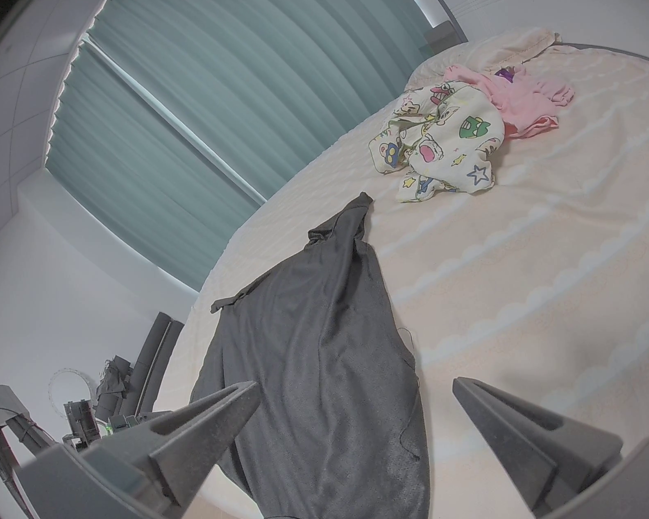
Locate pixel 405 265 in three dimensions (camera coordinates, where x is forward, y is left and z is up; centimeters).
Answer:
(24.0, -9.5, -0.6)

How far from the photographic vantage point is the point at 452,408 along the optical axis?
11.6 centimetres

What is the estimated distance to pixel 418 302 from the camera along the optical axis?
0.650ft

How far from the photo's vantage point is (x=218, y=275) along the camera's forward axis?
1.028m

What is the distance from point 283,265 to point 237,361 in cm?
22.3

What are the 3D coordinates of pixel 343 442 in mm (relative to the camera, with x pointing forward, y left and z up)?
(147, -13, -160)

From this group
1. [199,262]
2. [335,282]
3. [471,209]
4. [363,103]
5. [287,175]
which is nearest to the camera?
[471,209]

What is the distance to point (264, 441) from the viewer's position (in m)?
0.207

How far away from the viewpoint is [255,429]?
0.757 feet

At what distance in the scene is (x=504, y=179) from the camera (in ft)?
0.656

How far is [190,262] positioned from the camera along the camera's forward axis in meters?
2.197

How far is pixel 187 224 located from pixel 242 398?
228.2 cm

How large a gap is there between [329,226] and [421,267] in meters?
0.227

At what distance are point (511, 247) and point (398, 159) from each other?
0.289m

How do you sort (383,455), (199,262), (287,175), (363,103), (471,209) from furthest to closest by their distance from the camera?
(199,262), (287,175), (363,103), (471,209), (383,455)

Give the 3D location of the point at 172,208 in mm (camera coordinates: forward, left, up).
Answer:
(1779, 1432, 498)

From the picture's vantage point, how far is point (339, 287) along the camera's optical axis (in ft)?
0.879

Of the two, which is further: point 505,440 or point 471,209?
point 471,209

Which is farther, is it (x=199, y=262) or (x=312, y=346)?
(x=199, y=262)

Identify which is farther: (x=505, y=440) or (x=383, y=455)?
(x=383, y=455)

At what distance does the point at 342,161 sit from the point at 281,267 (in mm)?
481

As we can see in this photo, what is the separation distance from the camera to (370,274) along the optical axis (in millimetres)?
268

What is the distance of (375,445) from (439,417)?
57mm
